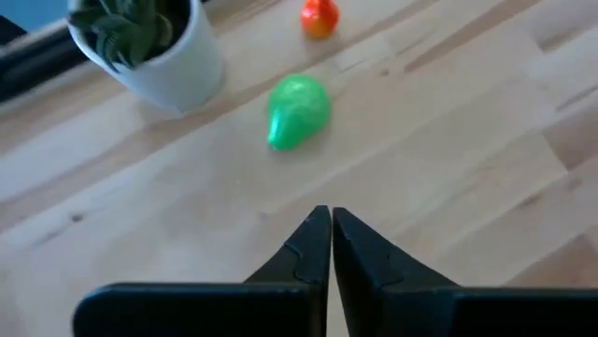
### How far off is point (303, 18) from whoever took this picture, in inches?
Its depth is about 9.3 inches.

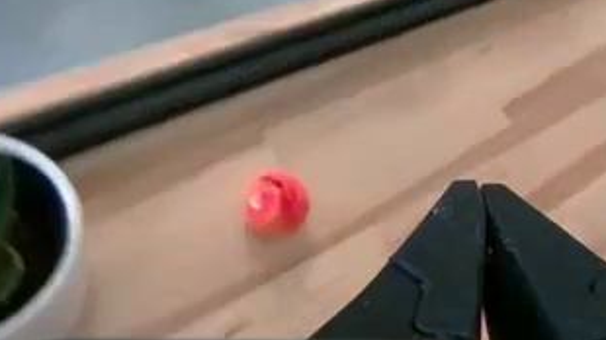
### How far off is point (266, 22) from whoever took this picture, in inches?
Its depth is about 14.4 inches.

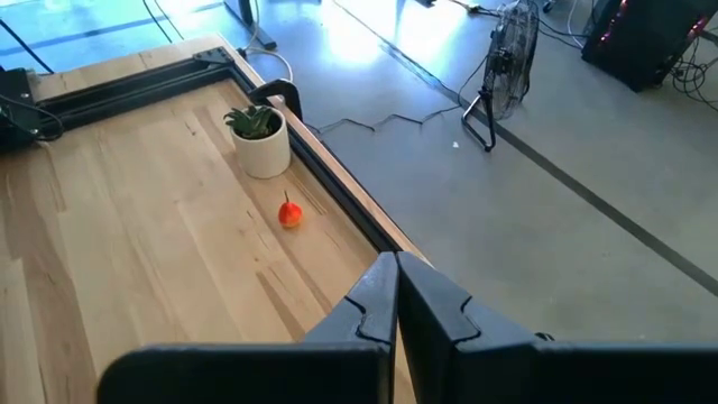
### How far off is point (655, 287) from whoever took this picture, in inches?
Its depth is about 55.7 inches.

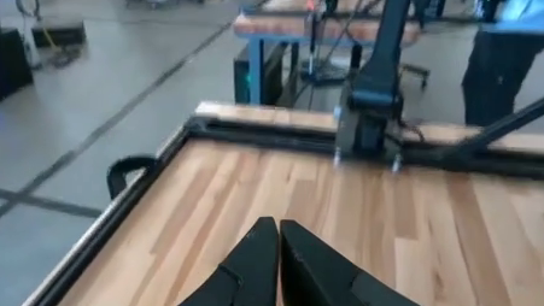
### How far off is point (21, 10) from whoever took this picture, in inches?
Its depth is about 161.7 inches.

